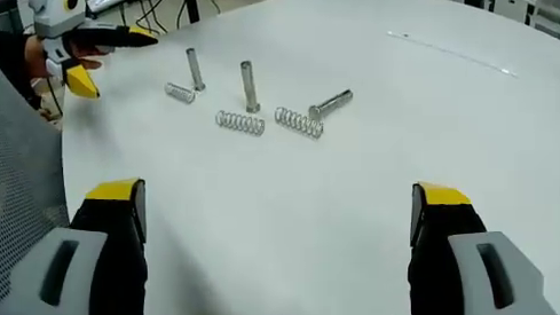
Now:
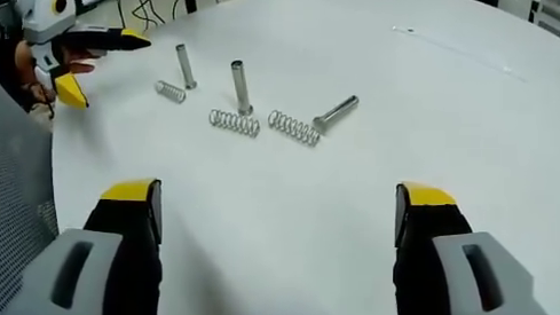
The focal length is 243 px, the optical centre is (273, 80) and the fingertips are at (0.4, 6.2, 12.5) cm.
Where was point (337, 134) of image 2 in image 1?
[332, 125]
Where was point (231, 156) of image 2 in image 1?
[236, 154]
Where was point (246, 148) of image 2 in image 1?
[251, 146]
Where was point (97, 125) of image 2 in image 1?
[105, 125]
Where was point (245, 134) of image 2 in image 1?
[250, 133]
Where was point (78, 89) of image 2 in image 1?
[89, 80]
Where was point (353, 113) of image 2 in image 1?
[347, 106]
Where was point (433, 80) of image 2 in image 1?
[427, 79]
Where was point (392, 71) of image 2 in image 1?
[387, 71]
